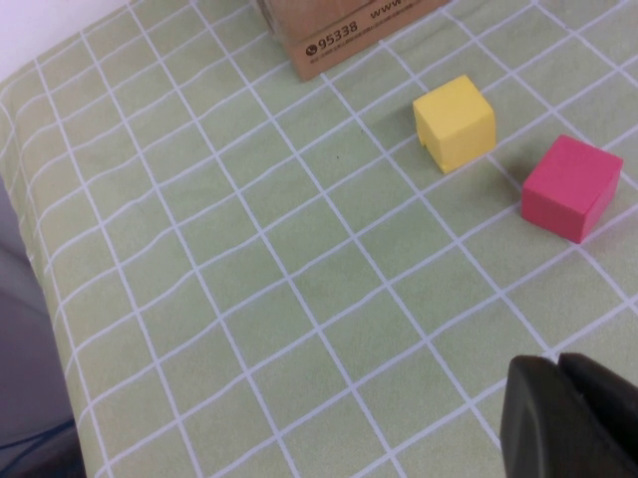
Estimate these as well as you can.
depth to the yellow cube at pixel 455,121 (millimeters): 342
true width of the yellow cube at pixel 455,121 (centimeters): 4.9
